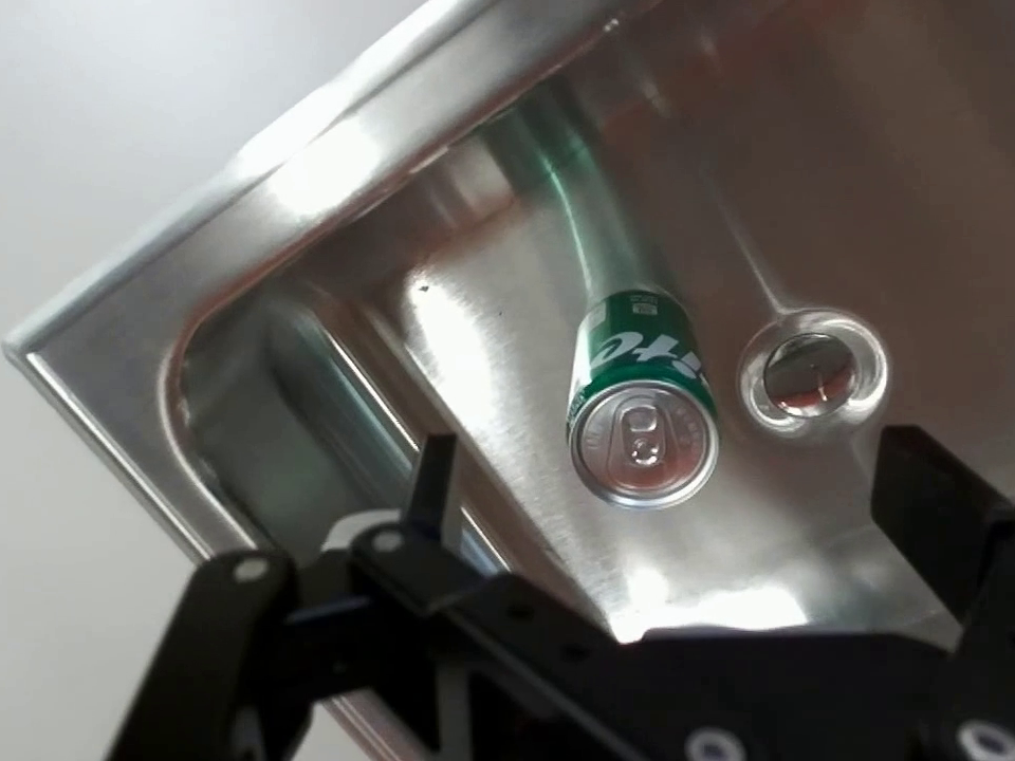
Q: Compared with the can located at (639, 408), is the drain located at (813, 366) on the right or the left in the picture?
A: right
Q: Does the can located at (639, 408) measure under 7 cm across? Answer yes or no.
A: yes
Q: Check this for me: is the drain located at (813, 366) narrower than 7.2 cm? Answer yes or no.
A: yes
